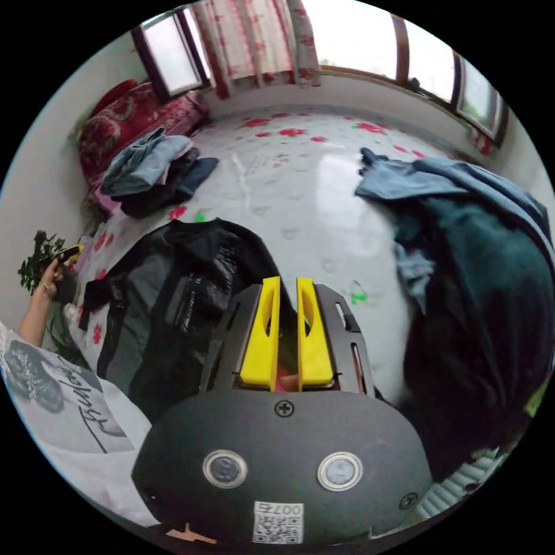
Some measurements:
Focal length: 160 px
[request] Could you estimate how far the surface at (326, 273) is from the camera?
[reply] 400mm
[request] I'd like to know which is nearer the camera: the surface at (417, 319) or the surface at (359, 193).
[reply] The surface at (417, 319)
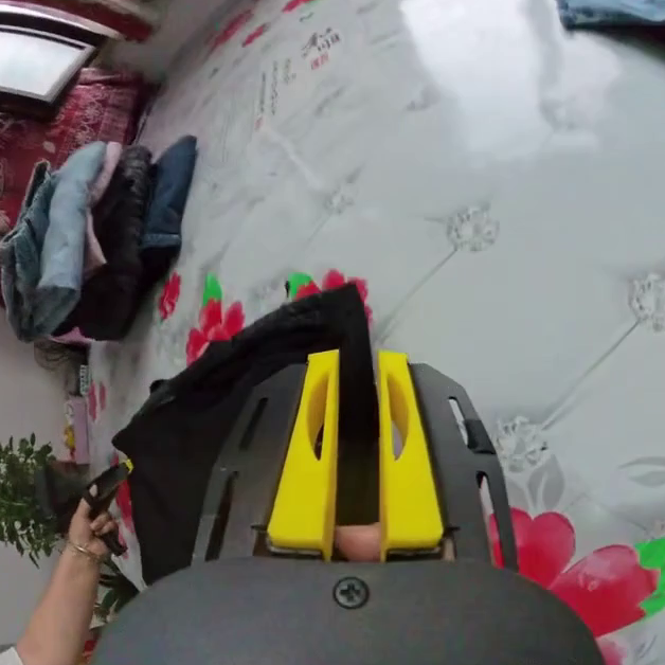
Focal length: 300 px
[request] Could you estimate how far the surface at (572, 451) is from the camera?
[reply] 147mm
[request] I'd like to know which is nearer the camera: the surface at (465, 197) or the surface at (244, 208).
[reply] The surface at (465, 197)
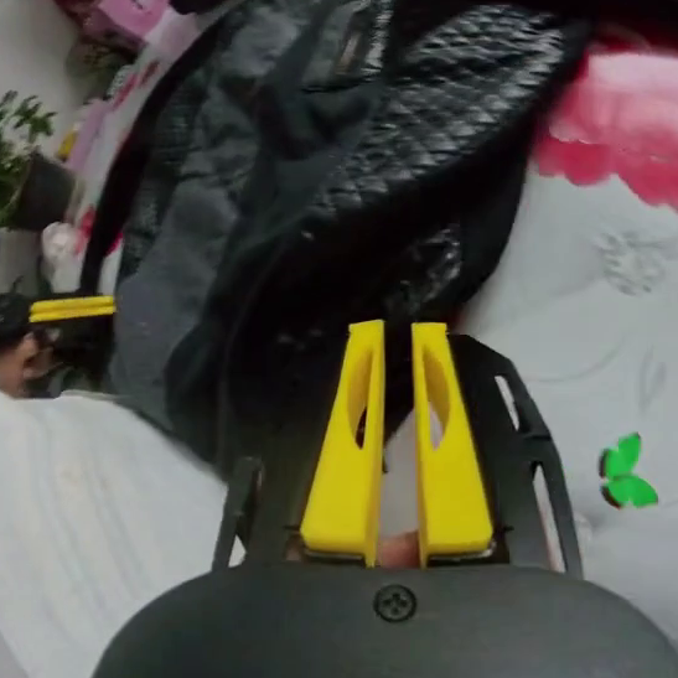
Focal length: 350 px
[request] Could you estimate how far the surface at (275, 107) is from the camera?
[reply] 331mm
